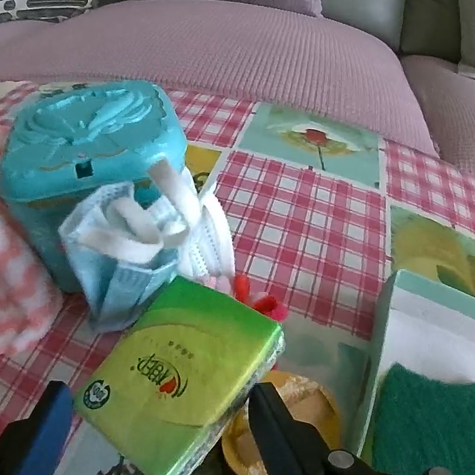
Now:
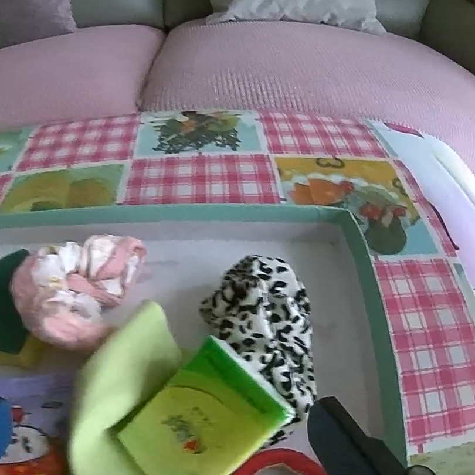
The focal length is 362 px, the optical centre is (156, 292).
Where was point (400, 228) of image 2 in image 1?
out of view
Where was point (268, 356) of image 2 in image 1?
out of view
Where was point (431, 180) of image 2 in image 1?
out of view
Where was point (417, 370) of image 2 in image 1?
out of view
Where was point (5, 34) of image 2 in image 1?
out of view
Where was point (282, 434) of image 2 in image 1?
out of view
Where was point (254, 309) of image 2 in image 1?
out of view
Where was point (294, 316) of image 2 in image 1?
out of view
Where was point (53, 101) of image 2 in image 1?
[363, 103]
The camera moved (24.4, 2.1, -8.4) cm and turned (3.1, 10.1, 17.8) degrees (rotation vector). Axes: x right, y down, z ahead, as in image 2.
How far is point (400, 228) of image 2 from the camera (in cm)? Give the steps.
Same point in image 1: out of view, so can't triangulate
Depth by eye: about 22.1 cm
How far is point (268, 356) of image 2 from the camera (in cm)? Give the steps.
Same point in image 1: out of view, so can't triangulate
Depth by eye: about 15.3 cm
